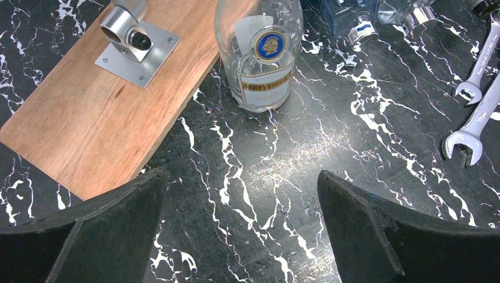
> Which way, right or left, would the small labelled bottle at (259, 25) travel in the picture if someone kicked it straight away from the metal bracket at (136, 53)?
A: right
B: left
A: right
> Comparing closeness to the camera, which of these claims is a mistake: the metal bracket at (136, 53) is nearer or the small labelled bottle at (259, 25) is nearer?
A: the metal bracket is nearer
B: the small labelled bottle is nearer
A: the metal bracket is nearer
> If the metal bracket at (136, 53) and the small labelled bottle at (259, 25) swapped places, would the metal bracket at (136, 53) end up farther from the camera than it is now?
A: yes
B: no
B: no
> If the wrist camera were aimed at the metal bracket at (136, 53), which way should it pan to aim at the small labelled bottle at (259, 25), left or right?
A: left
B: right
B: right
